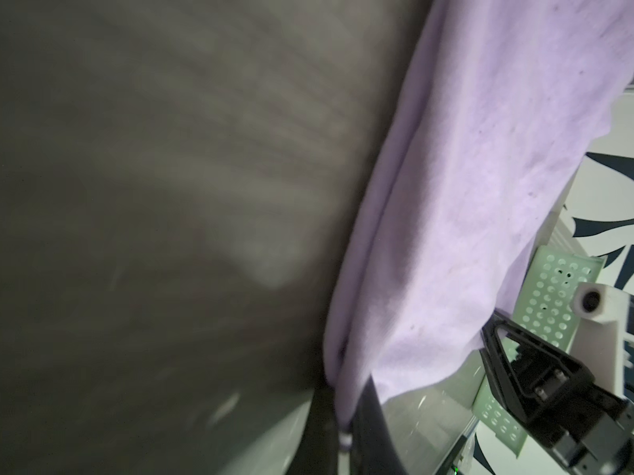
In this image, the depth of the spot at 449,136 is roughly 2.5 in.
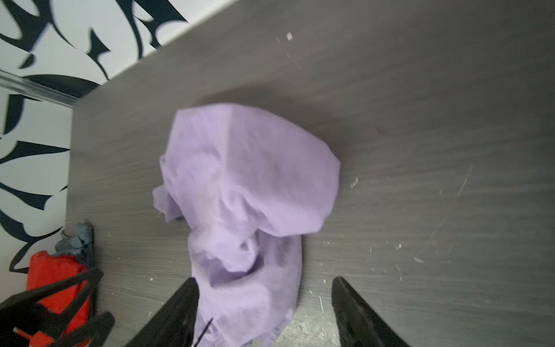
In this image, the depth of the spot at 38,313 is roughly 8.4 in.
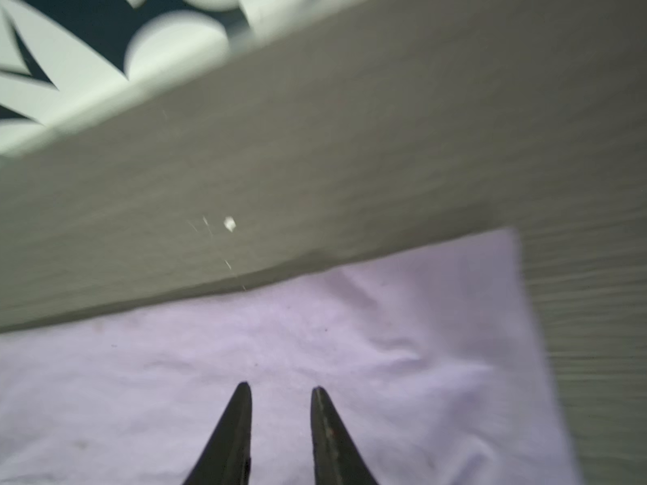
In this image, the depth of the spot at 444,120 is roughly 5.9 in.
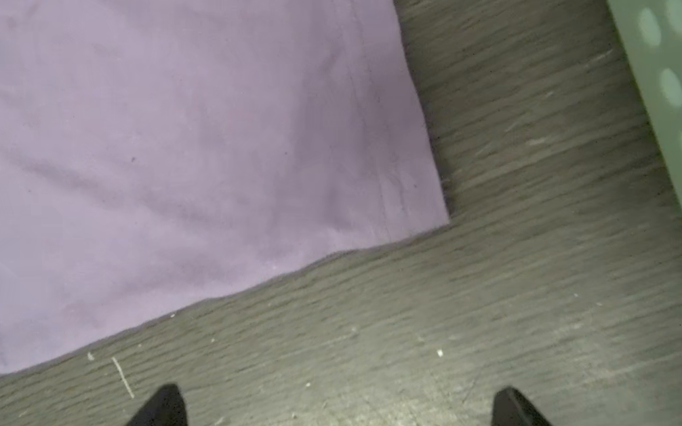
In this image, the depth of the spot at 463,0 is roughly 5.3 in.
